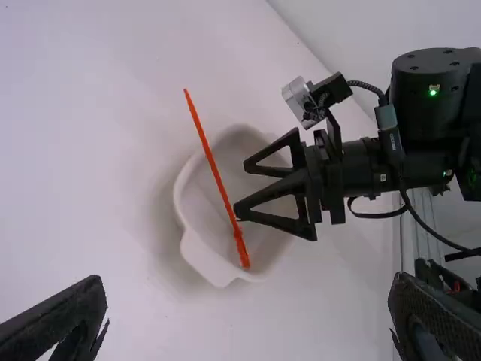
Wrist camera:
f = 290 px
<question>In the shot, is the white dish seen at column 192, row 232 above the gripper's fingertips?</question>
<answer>yes</answer>
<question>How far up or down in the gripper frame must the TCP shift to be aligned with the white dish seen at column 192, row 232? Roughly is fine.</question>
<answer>down: 0.08 m</answer>
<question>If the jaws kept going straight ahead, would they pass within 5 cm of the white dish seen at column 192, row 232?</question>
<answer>no</answer>
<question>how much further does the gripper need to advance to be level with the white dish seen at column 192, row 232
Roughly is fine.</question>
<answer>0.14 m</answer>
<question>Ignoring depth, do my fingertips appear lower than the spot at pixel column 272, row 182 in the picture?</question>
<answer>yes</answer>
